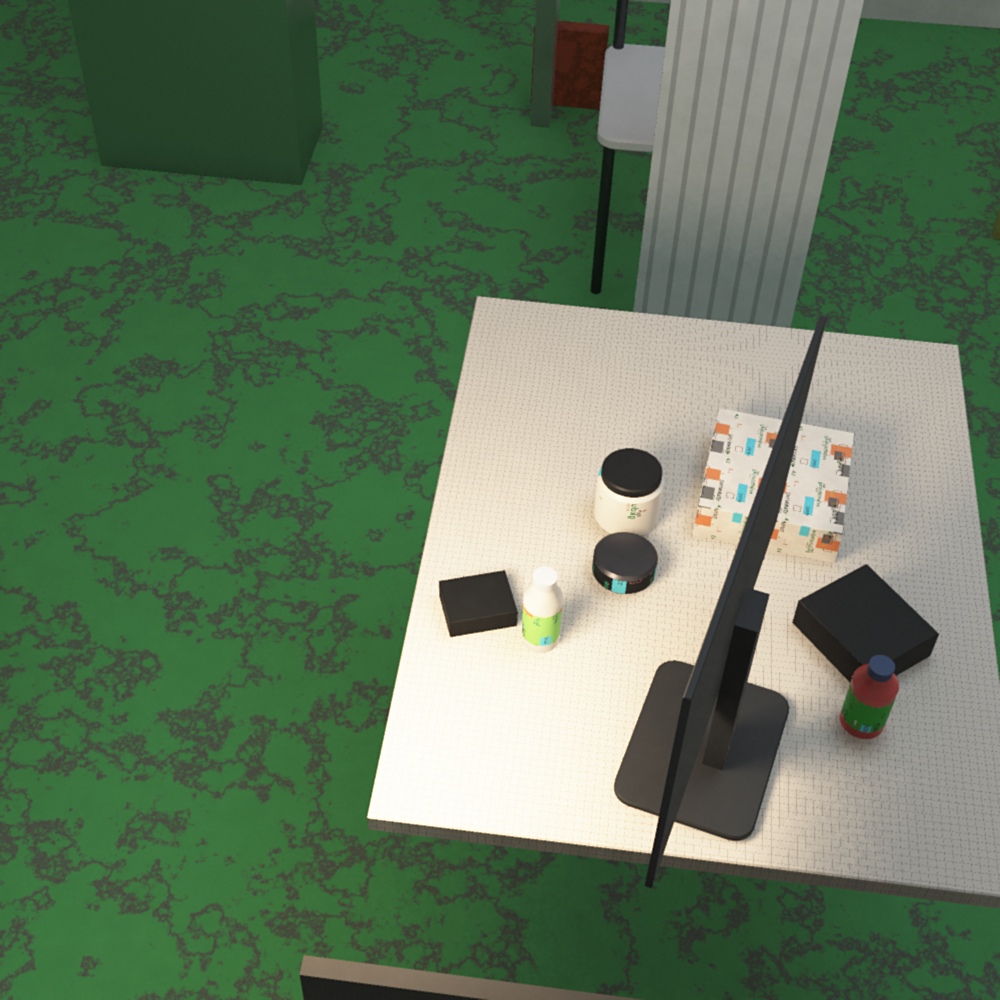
The scene depth at the jar at (629, 491) is 196 centimetres.
The scene depth at the box at (805, 491) is 201 centimetres.
The scene depth at the spot at pixel (403, 587) is 310 centimetres.
The scene depth at the spot at pixel (439, 920) is 260 centimetres.
The scene depth at the can at (624, 562) is 195 centimetres.
The scene depth at the spot at pixel (649, 360) is 227 centimetres.
